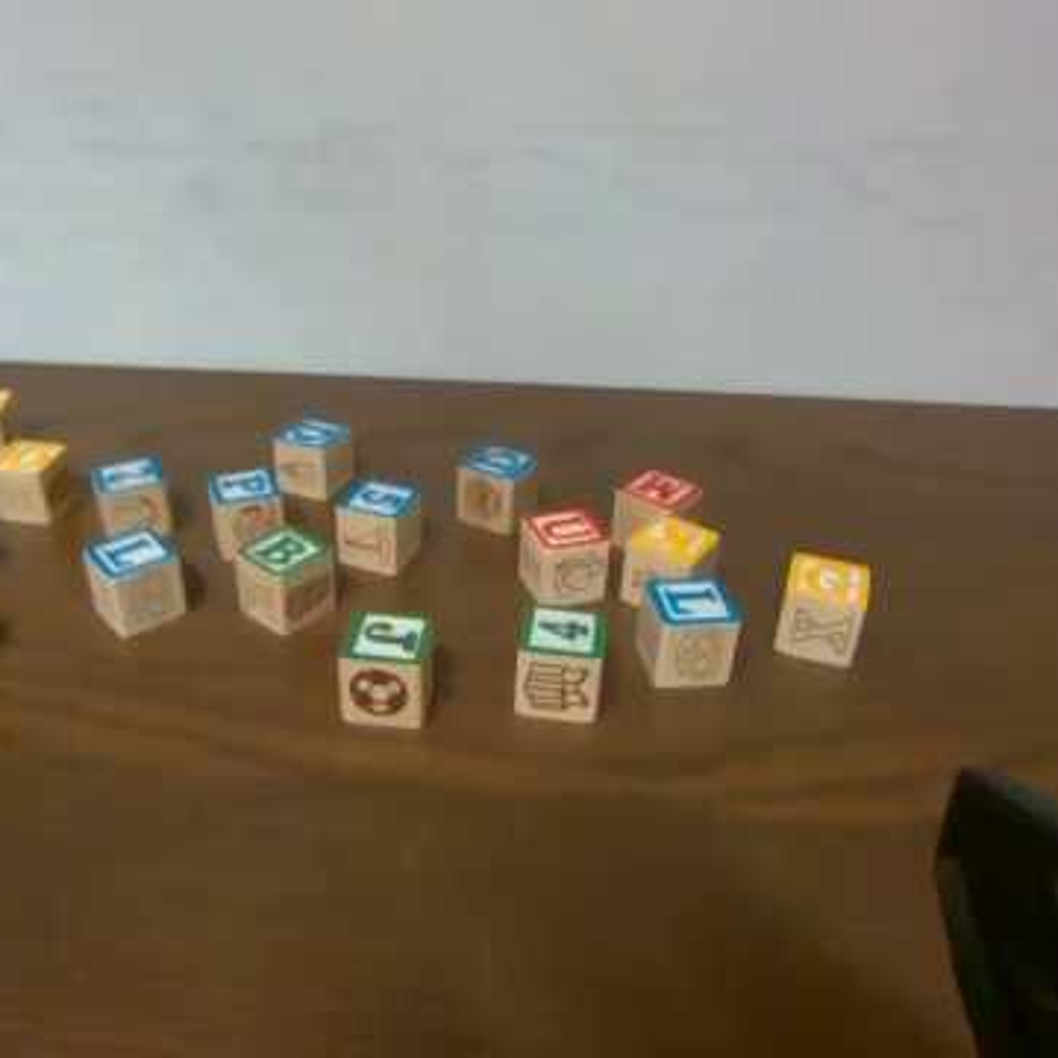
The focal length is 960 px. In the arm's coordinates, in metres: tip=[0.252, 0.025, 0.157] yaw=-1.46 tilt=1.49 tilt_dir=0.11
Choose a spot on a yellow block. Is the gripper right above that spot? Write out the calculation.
Yellow block: at (833, 577)
Where the gripper would land: below the image
Offset right in the image ≈ 0.156 m
Offset up in the image ≈ 0.255 m
Image right, in the arm's axes = (cos(yaw), sin(yaw)) = (cos(-1.46), sin(-1.46)) = (0.111, -0.994)
Image up, in the arm's axes = (-sin(yaw), cos(yaw)) = (0.994, 0.111)
Move = offset right * image right + offset up * image up = 0.156 * (0.111, -0.994) + 0.255 * (0.994, 0.111) = (0.271, -0.127) m
Target = tip + move = (0.252, 0.025) + (0.271, -0.127) = (0.523, -0.102) m
Length of the move = sqrt(0.271^2 + (-0.127)^2) = 0.299 m
Lined up (within 0.02 m)? 0.299 >= 0.02, so no
